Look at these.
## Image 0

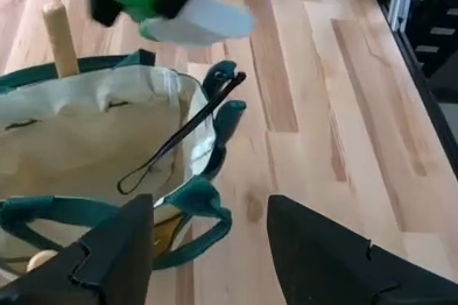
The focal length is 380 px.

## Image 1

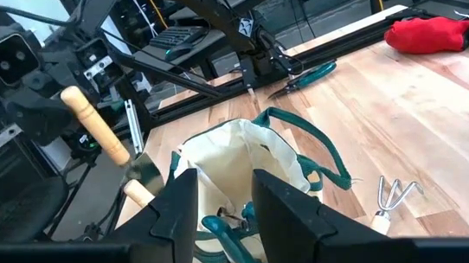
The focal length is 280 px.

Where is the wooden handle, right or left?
left

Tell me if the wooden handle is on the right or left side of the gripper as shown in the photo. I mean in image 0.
left

